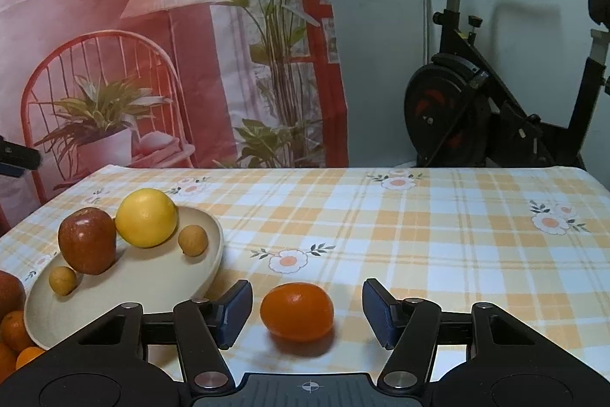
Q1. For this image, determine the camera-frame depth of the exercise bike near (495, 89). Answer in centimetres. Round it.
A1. It's roughly 90 cm from the lens.

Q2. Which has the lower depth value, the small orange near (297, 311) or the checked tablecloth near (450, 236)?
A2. The small orange is nearer the lens.

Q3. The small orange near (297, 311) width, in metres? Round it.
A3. Close to 0.04 m.

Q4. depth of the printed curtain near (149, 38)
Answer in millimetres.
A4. Maybe 605 mm.

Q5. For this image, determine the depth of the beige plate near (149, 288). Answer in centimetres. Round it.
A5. That's 23 cm.

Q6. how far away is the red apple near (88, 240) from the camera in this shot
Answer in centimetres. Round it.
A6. I'd estimate 23 cm.

